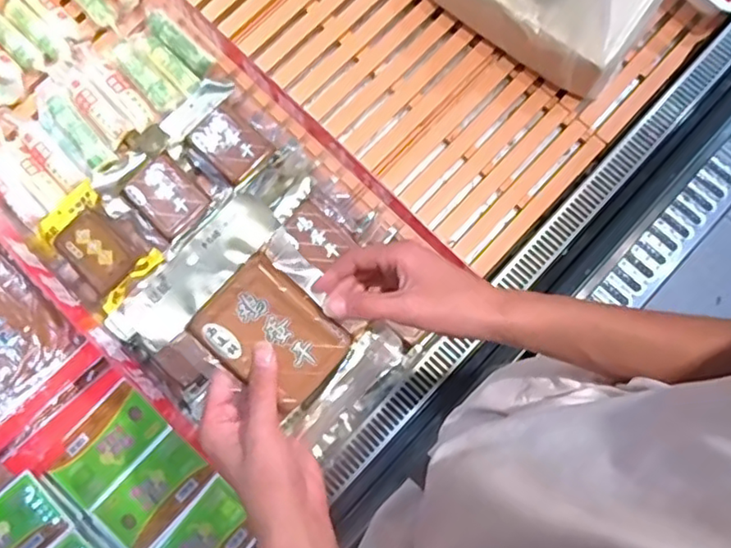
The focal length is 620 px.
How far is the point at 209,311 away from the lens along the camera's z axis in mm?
442

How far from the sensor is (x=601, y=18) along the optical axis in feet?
2.666

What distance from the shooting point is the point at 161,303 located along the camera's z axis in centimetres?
44.1

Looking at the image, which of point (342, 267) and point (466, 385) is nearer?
point (342, 267)

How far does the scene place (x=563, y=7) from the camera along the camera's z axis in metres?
0.829

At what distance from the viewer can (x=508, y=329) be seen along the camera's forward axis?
44.9 cm

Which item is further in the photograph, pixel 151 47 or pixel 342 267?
pixel 151 47

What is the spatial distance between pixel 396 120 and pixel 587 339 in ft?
1.880

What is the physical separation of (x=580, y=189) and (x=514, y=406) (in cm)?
55.0

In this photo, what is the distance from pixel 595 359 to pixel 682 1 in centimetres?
76.8

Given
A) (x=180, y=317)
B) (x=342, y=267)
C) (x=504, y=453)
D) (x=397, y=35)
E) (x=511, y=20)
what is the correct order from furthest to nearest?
(x=397, y=35)
(x=511, y=20)
(x=342, y=267)
(x=180, y=317)
(x=504, y=453)

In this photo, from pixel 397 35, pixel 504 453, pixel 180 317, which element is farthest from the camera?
pixel 397 35

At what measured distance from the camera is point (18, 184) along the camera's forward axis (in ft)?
2.765

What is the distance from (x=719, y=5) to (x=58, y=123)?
0.984 m

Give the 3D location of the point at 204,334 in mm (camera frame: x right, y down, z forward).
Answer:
(-115, 43, 443)

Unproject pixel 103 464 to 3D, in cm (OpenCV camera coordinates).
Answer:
(-31.3, 22.8, 73.7)

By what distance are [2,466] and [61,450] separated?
62 mm

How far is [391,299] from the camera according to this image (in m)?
0.447

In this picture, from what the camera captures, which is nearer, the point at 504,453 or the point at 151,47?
the point at 504,453

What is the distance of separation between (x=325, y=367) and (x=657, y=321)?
0.804 ft

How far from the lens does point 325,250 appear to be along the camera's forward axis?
0.837 metres

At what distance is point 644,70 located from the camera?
3.124 feet

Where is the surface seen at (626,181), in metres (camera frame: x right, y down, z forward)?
(0.396, -0.140, 0.937)
